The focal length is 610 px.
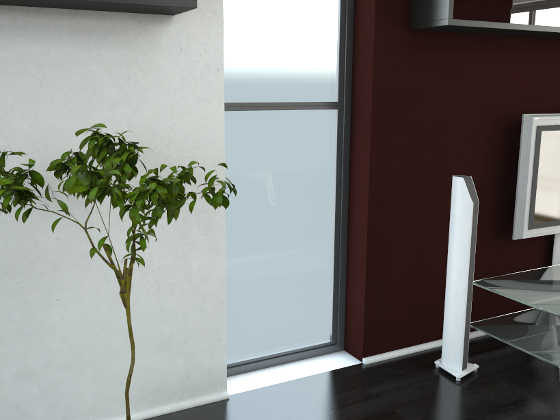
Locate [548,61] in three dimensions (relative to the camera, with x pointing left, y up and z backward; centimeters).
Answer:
(-177, 98, -403)

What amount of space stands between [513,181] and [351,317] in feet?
4.71

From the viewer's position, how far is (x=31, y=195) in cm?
206

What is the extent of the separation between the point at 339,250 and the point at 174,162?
4.27 feet

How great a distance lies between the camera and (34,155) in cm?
263

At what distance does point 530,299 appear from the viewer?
3624 millimetres

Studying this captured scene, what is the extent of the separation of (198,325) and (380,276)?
117cm

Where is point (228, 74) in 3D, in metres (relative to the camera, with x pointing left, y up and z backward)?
(0.27, 0.72, -3.22)

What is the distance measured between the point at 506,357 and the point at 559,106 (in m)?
1.73

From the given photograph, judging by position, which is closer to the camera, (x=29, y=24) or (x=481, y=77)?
(x=29, y=24)

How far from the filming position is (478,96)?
149 inches

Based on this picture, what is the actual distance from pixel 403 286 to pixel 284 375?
2.99ft

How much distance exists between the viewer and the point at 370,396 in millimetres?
3330

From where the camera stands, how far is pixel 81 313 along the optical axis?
112 inches

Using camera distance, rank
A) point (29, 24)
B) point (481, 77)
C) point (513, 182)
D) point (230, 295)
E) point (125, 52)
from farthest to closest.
point (513, 182) → point (481, 77) → point (230, 295) → point (125, 52) → point (29, 24)

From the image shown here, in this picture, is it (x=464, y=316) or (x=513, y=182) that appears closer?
(x=464, y=316)

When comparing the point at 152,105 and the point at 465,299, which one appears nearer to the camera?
the point at 152,105

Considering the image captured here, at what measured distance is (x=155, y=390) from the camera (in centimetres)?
311

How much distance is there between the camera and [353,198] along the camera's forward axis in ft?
12.0

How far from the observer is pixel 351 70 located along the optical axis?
140 inches

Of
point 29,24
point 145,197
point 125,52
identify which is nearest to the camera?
point 145,197

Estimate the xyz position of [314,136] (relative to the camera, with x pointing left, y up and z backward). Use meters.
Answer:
(-0.20, 0.43, -3.53)

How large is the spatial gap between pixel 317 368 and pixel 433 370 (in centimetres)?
69
